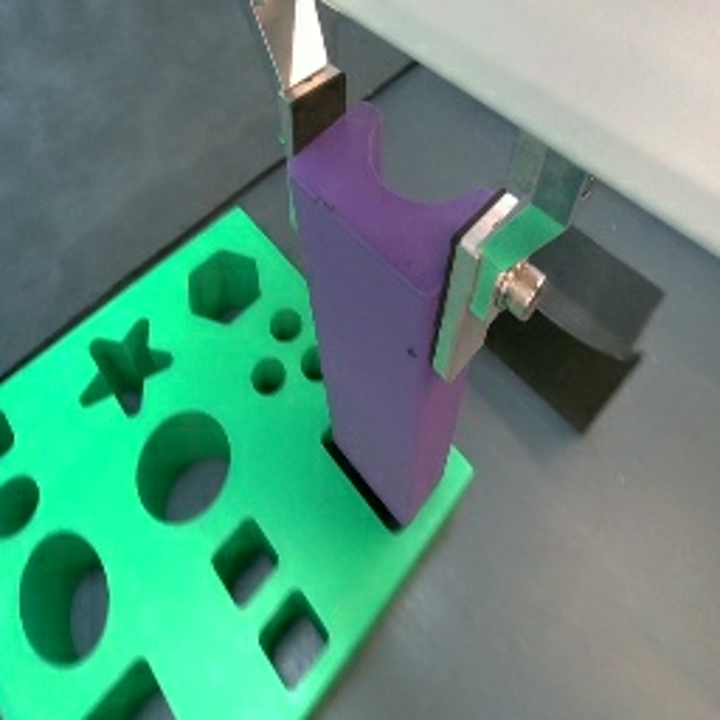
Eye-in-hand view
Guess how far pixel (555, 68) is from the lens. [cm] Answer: 6.4 cm.
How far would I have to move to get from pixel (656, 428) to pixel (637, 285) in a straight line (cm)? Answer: 8.4 cm.
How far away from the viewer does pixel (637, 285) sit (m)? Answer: 0.342 m.
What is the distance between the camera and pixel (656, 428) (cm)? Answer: 32.5 cm.
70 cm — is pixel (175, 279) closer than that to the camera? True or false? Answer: True.
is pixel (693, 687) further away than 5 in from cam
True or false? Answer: True.
